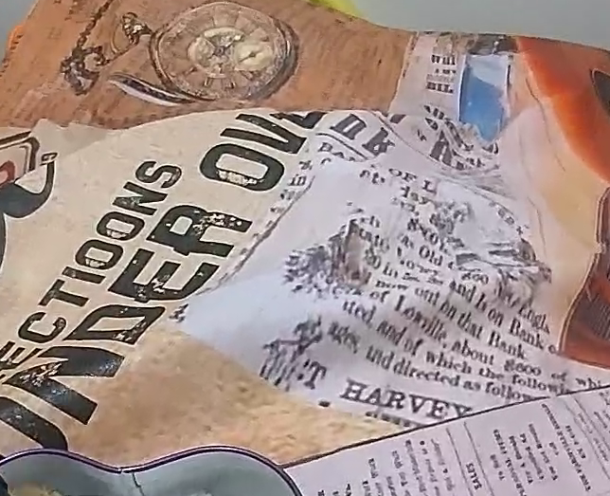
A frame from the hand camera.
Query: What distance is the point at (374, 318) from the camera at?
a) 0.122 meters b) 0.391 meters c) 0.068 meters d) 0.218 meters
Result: d) 0.218 meters
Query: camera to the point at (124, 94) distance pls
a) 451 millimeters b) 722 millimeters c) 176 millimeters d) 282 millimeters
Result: a) 451 millimeters
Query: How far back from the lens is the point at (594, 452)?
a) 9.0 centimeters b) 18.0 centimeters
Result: b) 18.0 centimeters
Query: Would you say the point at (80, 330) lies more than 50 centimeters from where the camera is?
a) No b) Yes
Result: a) No
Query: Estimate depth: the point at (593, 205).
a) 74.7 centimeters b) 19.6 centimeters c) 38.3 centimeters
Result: c) 38.3 centimeters
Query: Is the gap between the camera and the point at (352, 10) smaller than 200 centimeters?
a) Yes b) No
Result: a) Yes
